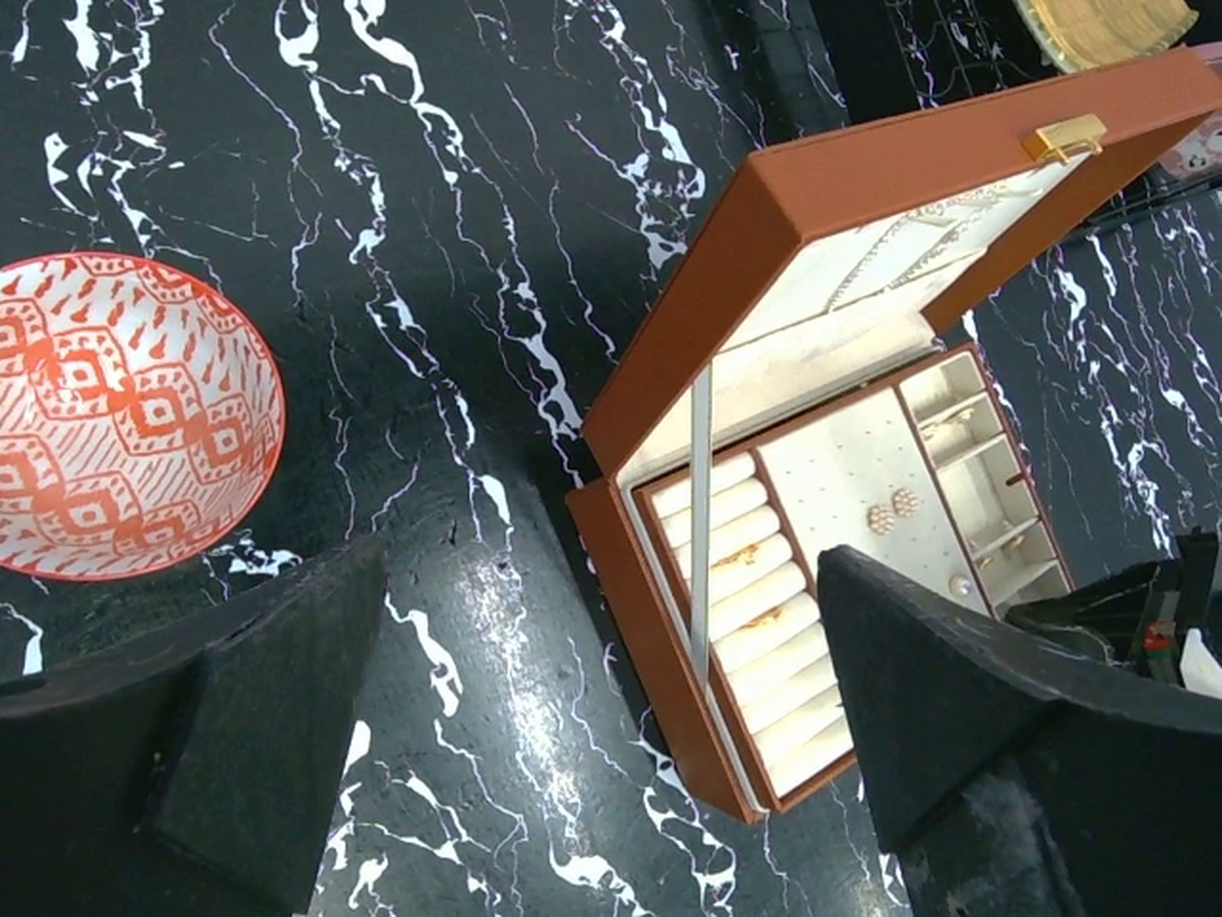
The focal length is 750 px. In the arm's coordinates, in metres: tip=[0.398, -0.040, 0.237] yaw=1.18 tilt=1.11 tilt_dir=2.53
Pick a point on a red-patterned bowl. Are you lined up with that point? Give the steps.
Red-patterned bowl: at (142, 396)
Going straight down, the gripper lands at: (416, 590)
Offset right in the picture ≈ -0.120 m
Offset up in the picture ≈ 0.075 m
Picture right, in the arm's axes = (cos(yaw), sin(yaw)) = (cos(1.18), sin(1.18)) = (0.381, 0.925)
Picture up, in the arm's axes = (-sin(yaw), cos(yaw)) = (-0.925, 0.381)
Move = offset right × picture right + offset up × picture up = -0.120 × (0.381, 0.925) + 0.075 × (-0.925, 0.381) = (-0.115, -0.082) m
New position = tip + move = (0.398, -0.040) + (-0.115, -0.082) = (0.283, -0.122) m
Distance to move = √((-0.115)² + (-0.082)²) = 0.141 m
Lined up (within 0.02 m)? 0.141 ≥ 0.02, so no
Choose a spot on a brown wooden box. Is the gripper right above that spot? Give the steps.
Brown wooden box: at (821, 281)
Going straight down, the gripper lands at: (416, 590)
Offset right in the picture ≈ 0.124 m
Offset up in the picture ≈ 0.118 m
Picture right, in the arm's axes = (cos(yaw), sin(yaw)) = (cos(1.18), sin(1.18)) = (0.381, 0.925)
Picture up, in the arm's axes = (-sin(yaw), cos(yaw)) = (-0.925, 0.381)
Move = offset right × picture right + offset up × picture up = 0.124 × (0.381, 0.925) + 0.118 × (-0.925, 0.381) = (-0.062, 0.160) m
New position = tip + move = (0.398, -0.040) + (-0.062, 0.160) = (0.336, 0.120) m
Distance to move = √((-0.062)² + 0.160²) = 0.172 m
Lined up (within 0.02 m)? 0.172 ≥ 0.02, so no
